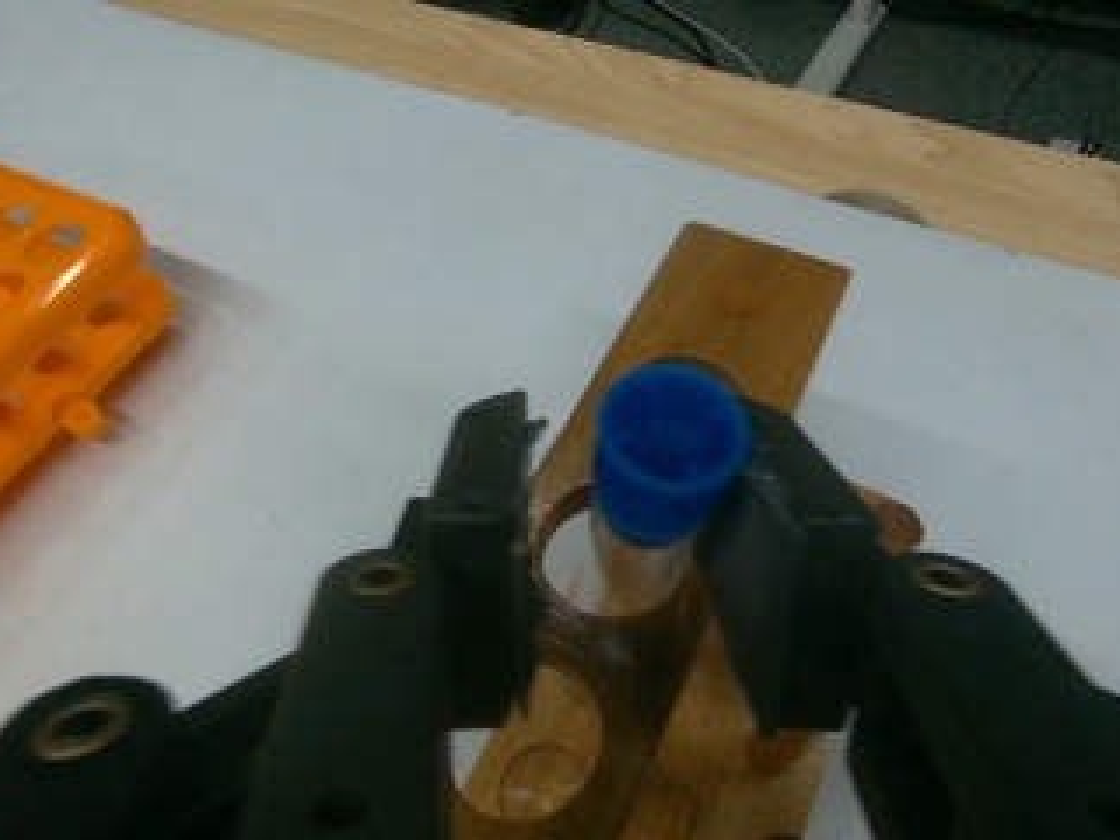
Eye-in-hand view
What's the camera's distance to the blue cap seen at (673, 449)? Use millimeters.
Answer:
76 mm
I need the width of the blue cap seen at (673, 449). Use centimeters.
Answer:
1.5 cm
